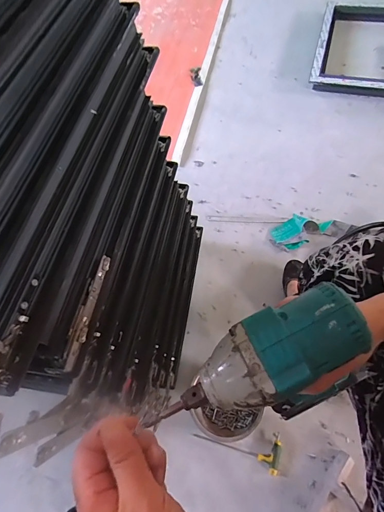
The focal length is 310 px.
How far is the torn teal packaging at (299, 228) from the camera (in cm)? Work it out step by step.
Edge pixels: (284, 249), (331, 220)
True size: about 18.1 cm
Size in pixels = sqrt((331 - 284)^2 + (249 - 220)^2) = 55 px
Depth = focal length * true size / size in pixels = 310 * 18.1 / 55 = 102.0 cm
